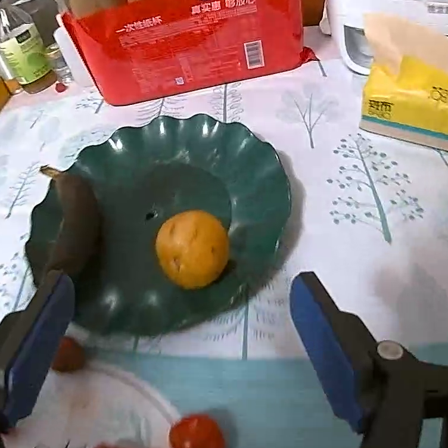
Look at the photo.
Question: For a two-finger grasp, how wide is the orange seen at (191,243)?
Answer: Best guess: 5.2 centimetres.

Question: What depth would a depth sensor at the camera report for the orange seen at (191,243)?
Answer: Depth: 24.1 centimetres.

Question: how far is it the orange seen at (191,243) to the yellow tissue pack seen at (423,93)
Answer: The distance is about 25.3 centimetres.

